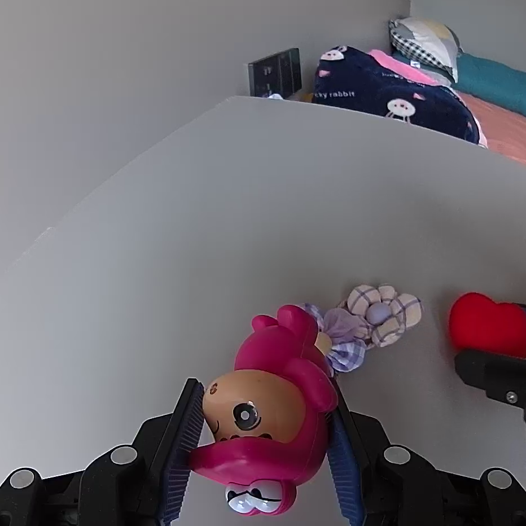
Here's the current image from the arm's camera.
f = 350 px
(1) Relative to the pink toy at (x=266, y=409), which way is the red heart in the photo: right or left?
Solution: right
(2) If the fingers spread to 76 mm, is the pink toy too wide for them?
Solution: no
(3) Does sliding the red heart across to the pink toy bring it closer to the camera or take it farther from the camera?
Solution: closer
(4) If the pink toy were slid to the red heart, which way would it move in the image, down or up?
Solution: up
